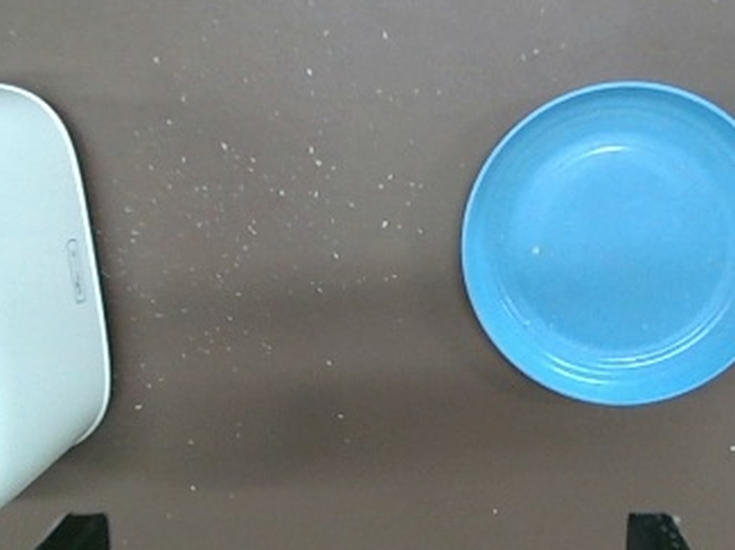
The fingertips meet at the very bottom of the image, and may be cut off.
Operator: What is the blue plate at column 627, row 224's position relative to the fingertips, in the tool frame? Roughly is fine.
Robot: 5 inches to the right, 1 inch up and 15 inches forward to get there.
